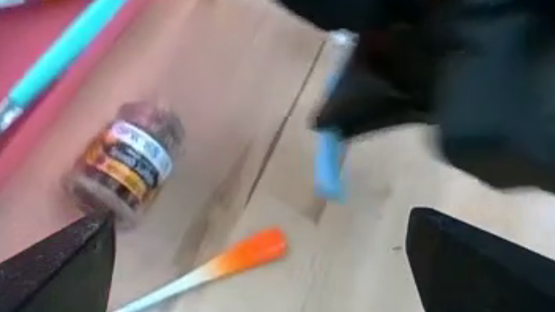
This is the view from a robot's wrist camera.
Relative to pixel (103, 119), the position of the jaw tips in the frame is lower.
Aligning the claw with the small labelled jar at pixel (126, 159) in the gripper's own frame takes 5 cm left and 3 cm down.
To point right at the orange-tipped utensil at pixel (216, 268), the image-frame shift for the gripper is down.
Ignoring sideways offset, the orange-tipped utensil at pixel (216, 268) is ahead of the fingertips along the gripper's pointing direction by 13 cm.
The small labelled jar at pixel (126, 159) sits 13 cm from the gripper's fingertips.
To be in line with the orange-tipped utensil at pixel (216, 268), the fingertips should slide 1 cm left.
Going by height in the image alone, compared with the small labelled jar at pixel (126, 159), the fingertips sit lower.
